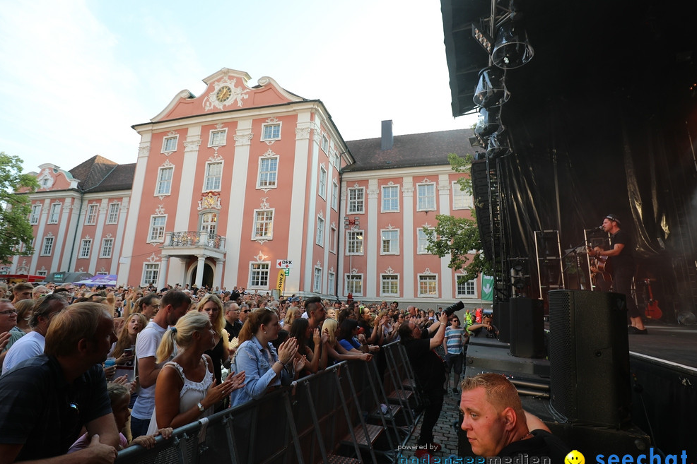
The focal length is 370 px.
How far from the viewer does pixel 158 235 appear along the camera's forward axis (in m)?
28.3

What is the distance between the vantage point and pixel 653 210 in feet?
24.9

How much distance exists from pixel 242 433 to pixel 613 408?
2881 mm

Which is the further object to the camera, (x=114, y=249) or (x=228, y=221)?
(x=114, y=249)

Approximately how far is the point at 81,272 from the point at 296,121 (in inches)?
949

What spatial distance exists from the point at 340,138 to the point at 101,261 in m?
24.8

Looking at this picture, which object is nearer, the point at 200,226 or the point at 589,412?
the point at 589,412

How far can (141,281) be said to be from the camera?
27.4 meters

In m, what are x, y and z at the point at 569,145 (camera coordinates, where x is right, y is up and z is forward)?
(5.07, 1.98, 8.53)

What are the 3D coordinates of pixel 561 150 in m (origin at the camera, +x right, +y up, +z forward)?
(4.93, 1.89, 8.61)

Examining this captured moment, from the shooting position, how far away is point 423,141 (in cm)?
3637

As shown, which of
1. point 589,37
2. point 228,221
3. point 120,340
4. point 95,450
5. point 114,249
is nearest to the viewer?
point 95,450

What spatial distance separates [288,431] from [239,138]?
89.3 ft

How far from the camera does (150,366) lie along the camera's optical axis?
3.38 meters

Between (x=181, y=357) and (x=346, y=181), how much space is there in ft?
101

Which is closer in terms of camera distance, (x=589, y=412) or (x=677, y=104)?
(x=589, y=412)

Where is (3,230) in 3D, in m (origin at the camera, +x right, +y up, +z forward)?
(-27.70, 0.13, 29.77)

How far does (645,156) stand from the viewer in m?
7.63

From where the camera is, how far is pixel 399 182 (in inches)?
1263

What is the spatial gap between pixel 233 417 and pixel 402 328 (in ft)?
13.2

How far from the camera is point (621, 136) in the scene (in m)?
7.83

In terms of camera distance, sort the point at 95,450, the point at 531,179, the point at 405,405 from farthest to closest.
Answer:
the point at 531,179, the point at 405,405, the point at 95,450

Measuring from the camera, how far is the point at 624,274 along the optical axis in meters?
6.50
